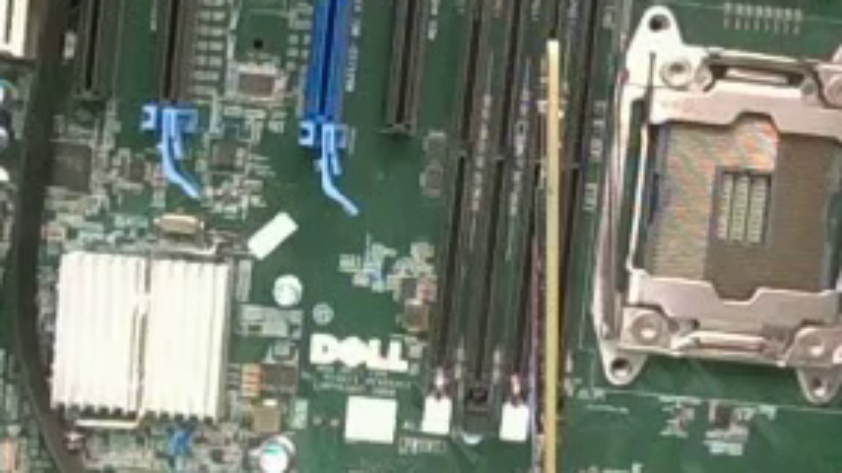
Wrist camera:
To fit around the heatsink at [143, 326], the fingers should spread 2 inches.
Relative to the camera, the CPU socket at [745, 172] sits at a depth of 13 inches.
